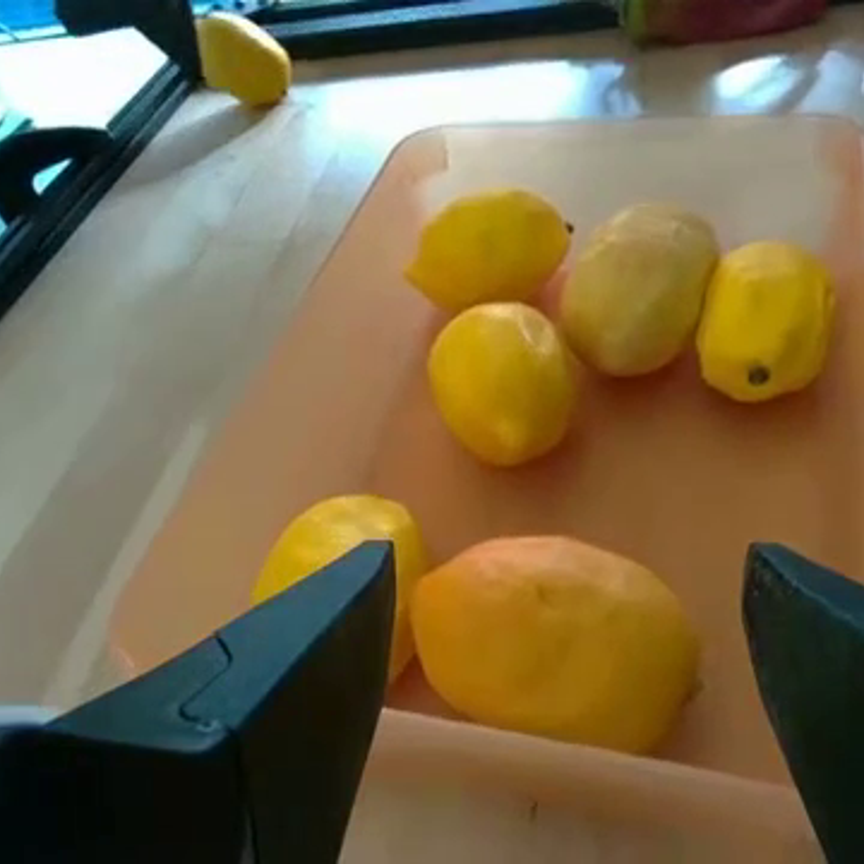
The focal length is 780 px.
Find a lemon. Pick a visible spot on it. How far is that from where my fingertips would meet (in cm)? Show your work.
Where the fingertips would meet: pixel (578, 576), depth ≈ 11.0 cm
Lemon: pixel (769, 315), depth ≈ 25.7 cm
Ahead = object depth - fingertip depth = 25.7 - 11.0 = 14.7 cm
Right of the fingertips ≈ 7.7 cm
Down from the fingertips ≈ -6.0 cm
Total distance = √(ahead² + right² + down²) = √(14.7² + 7.7² + (-6.0)²) = 17.6 cm
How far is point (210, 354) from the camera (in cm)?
36.2
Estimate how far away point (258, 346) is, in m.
0.360
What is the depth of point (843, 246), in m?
0.307
